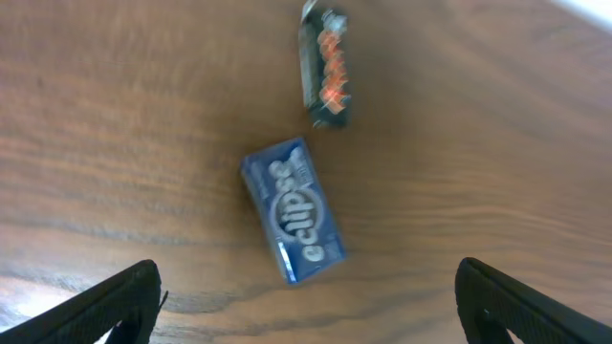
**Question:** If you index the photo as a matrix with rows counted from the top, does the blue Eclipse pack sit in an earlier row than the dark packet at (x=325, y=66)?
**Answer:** no

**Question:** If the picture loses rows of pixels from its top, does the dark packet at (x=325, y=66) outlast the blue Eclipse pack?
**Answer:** no

